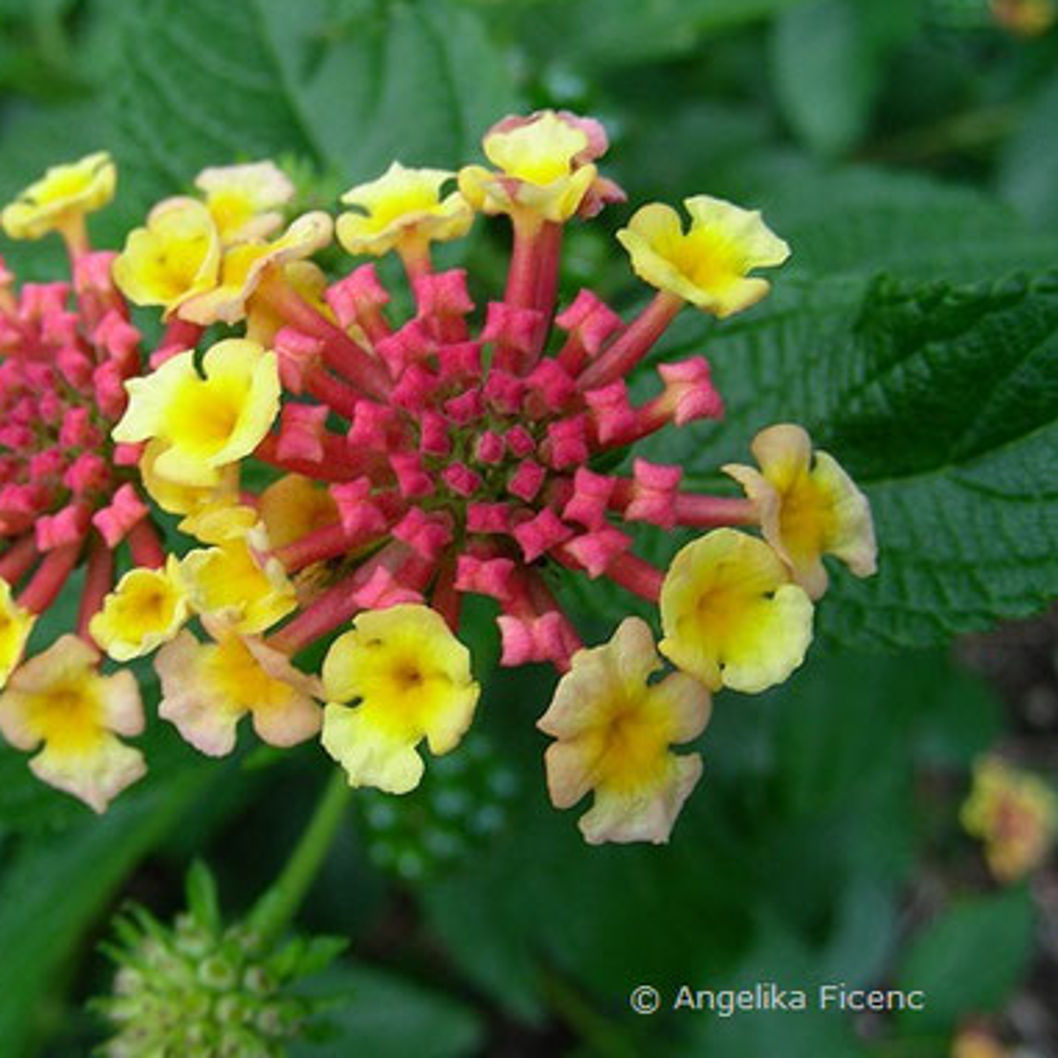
The width of the yellow floret @ 623,740 is 7mm.
The distance between the lens and the plant stem @ 301,862 is 128mm.
The depth of the yellow floret @ 623,740 is 99mm.
A straight line from the yellow floret @ 623,740 to the plant stem @ 301,862 would be 35mm long.
